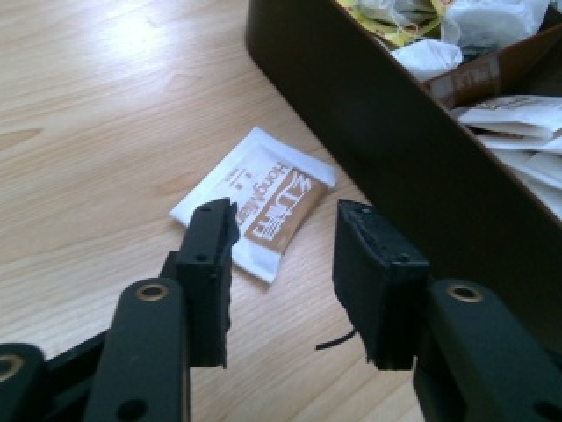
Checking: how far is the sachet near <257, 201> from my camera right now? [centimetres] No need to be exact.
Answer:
~17 centimetres
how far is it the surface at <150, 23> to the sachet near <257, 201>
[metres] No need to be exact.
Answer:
~0.13 metres
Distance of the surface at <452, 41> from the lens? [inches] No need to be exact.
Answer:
~7 inches
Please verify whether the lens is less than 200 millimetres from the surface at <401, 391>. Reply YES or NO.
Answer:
YES
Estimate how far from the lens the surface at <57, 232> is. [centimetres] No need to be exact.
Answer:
~15 centimetres
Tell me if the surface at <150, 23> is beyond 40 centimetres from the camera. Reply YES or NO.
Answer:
NO
